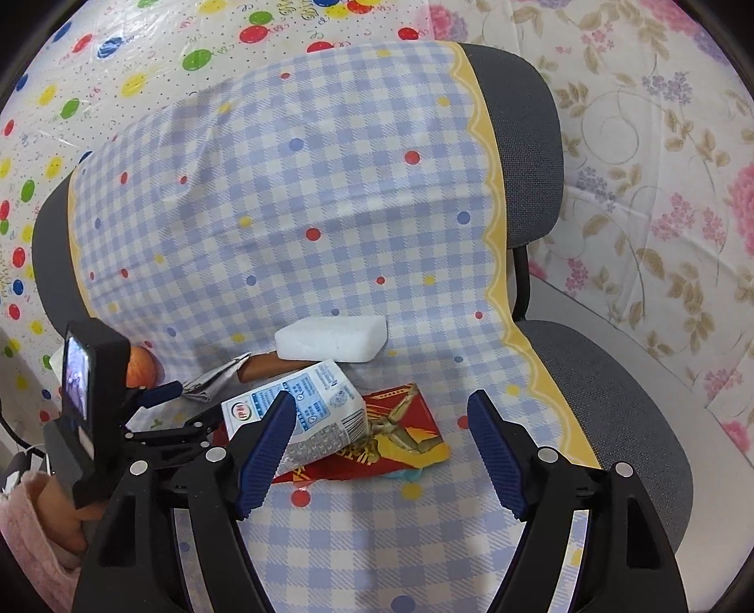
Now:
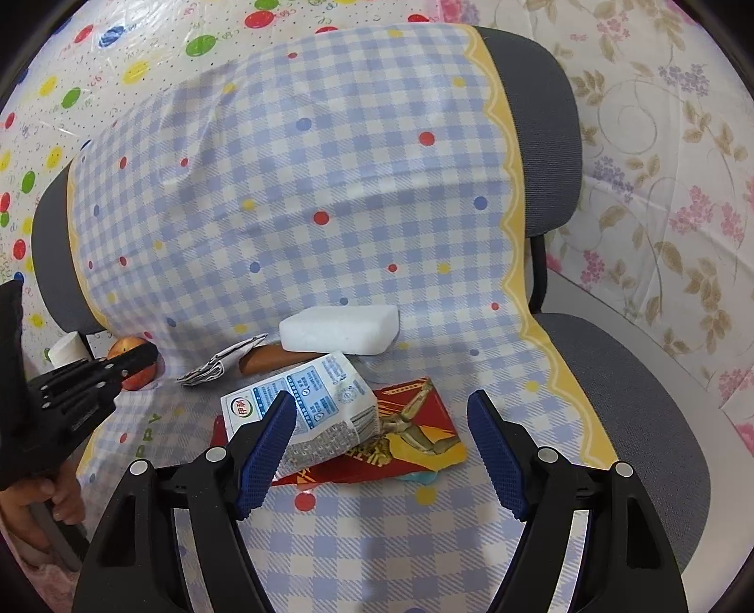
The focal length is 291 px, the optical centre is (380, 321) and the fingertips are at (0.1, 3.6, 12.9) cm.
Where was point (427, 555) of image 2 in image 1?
[414, 546]
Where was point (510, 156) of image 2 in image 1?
[492, 172]
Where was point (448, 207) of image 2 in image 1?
[433, 223]
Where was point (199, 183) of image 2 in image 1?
[198, 200]
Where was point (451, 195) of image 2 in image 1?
[436, 211]
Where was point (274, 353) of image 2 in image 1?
[270, 361]
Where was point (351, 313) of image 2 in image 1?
[342, 323]
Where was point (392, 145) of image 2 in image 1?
[379, 164]
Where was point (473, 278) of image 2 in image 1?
[458, 289]
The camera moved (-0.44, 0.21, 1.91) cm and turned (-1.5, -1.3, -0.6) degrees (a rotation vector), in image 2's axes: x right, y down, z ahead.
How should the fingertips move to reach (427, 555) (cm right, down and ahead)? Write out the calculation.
Same point in image 1: (414, 546)
Lens distortion: too large to triangulate
Estimated depth ≈ 13.4 cm
Right of the camera ≈ 2.9 cm
Down from the camera ≈ 14.4 cm
From the fingertips = (right, down, depth) - fingertips = (2.9, 14.4, 13.4) - (0.1, 3.6, 12.9) = (2.8, 10.8, 0.5) cm
Between the fingers? no
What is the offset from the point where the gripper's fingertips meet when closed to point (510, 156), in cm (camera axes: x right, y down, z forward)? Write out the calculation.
Same point in image 1: (492, 172)
Lens distortion: too large to triangulate
Estimated depth ≈ 23.6 cm
Right of the camera ≈ 13.1 cm
Down from the camera ≈ -16.5 cm
From the fingertips = (right, down, depth) - fingertips = (13.1, -16.5, 23.6) - (0.1, 3.6, 12.9) = (13.0, -20.1, 10.7) cm
Between the fingers? no
